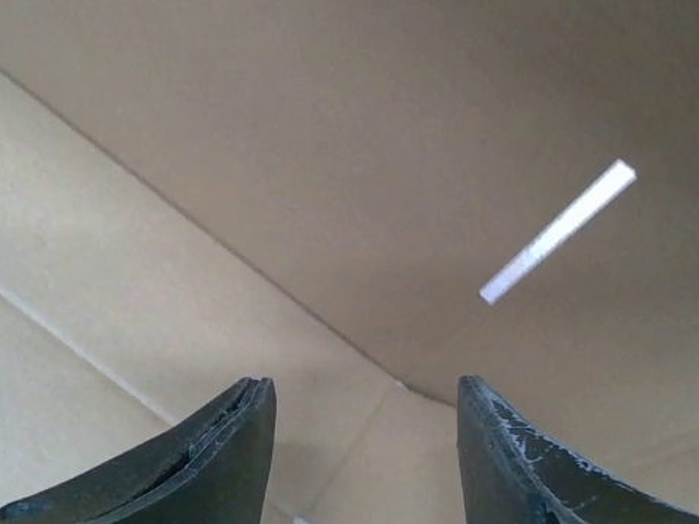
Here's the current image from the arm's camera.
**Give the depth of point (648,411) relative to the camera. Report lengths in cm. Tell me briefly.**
Close to 16.0 centimeters.

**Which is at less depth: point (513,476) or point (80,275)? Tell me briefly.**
Closer: point (513,476)

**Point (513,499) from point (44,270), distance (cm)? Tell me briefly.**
I'd say 17.2 centimeters.

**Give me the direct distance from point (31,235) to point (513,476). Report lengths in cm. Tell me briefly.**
Looks like 18.0 centimeters.

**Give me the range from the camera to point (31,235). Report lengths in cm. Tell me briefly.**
The camera is 20.8 centimeters from point (31,235).

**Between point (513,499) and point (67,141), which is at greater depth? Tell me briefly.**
Point (67,141) is farther.

